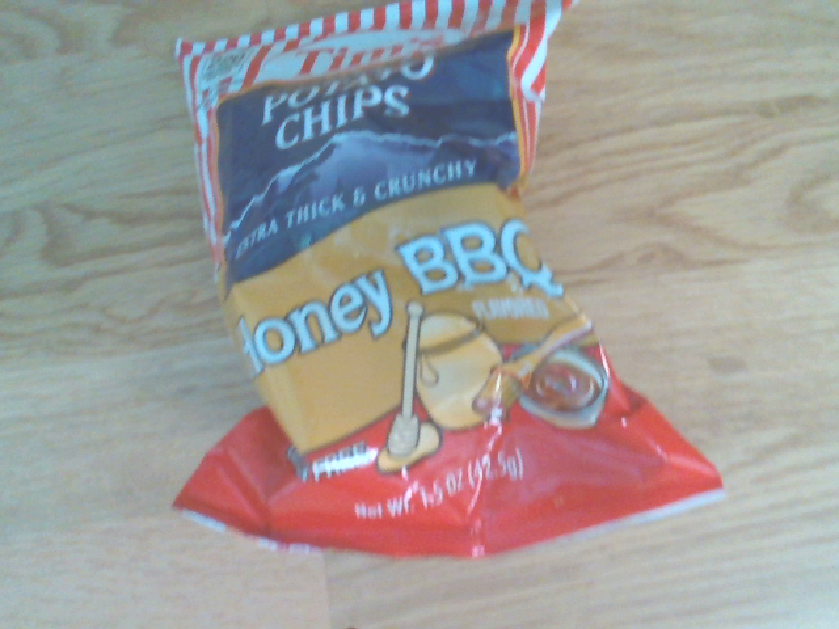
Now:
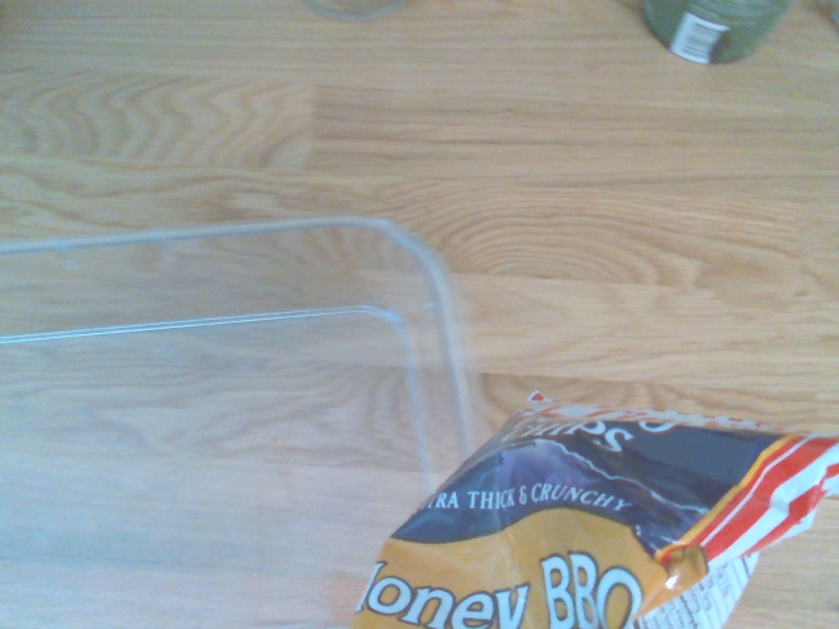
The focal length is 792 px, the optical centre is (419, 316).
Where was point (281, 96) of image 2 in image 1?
out of view
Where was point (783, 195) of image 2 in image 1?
out of view
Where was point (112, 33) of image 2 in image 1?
out of view
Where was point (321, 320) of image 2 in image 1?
out of view
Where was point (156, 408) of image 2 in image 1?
out of view
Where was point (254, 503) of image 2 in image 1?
out of view
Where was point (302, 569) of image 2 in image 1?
out of view
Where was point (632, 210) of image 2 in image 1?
out of view
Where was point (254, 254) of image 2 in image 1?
out of view
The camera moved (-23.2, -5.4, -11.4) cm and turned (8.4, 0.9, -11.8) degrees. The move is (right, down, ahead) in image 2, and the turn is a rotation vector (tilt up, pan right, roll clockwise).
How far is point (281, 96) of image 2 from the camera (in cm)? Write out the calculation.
In image 1: out of view, so can't triangulate
Estimated depth ≈ 42.7 cm
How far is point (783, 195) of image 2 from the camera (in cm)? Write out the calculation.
In image 1: out of view, so can't triangulate
Estimated depth ≈ 41.7 cm
